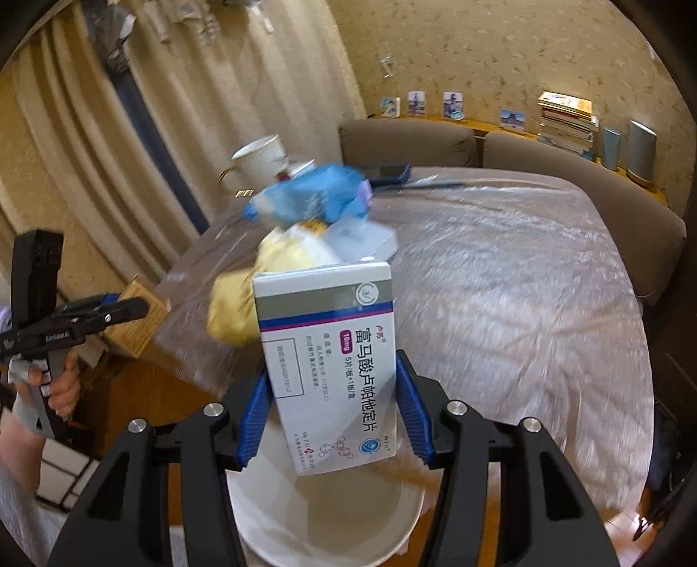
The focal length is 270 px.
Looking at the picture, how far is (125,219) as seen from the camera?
1.019 meters

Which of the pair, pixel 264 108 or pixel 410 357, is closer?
pixel 410 357

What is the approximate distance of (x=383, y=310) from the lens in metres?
0.100

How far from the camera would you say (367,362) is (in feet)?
0.328

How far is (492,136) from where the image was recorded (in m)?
0.816

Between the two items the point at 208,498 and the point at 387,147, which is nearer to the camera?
the point at 208,498

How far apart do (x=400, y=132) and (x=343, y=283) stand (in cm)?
138.1

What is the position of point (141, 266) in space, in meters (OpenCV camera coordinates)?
(-1.063, -0.153, 1.195)

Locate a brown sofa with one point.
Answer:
[610, 210]

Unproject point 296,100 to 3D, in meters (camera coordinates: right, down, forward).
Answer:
(-0.218, -1.111, 1.240)

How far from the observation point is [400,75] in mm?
1152

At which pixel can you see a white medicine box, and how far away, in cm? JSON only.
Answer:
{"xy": [331, 371], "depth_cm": 9.8}

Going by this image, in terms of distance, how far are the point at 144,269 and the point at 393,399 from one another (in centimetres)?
155.9

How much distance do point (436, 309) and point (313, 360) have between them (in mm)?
165

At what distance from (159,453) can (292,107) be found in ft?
5.382

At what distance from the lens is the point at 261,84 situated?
1087 millimetres

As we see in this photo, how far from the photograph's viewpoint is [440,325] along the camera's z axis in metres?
0.216

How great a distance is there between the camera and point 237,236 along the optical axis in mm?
447

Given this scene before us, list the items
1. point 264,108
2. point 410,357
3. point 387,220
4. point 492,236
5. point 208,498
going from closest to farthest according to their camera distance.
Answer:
1. point 208,498
2. point 410,357
3. point 492,236
4. point 387,220
5. point 264,108
